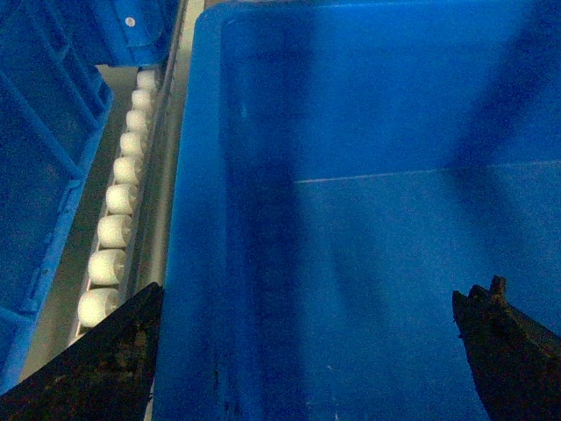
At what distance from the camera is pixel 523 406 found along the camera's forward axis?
7.5 cm

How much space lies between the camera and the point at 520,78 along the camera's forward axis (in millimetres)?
242

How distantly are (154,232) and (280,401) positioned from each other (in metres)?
0.16

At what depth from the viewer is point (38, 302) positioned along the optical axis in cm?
25.7

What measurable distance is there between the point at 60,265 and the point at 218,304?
0.897 ft

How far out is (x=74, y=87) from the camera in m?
0.34

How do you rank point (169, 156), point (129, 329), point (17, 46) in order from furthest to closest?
point (169, 156), point (17, 46), point (129, 329)

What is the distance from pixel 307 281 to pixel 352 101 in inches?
5.34

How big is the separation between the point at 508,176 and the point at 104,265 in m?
0.37

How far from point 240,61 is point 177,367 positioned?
6.75 inches

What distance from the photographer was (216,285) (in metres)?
0.10

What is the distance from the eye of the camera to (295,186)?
315 millimetres

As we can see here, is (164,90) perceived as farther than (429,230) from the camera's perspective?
Yes

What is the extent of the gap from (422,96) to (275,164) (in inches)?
4.79

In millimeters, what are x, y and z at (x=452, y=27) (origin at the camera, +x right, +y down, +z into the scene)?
(96, -111, 206)

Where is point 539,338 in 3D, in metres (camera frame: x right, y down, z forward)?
(0.053, 0.026, 0.074)

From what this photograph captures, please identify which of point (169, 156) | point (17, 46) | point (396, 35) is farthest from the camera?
point (169, 156)

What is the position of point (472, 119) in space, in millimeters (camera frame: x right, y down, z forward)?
(143, -76, 275)

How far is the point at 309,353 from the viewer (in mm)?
244

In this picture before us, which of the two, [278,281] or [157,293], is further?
[278,281]

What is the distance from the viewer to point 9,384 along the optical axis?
0.22 meters

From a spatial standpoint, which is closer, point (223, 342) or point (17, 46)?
point (223, 342)

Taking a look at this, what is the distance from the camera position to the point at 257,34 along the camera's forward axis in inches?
7.64
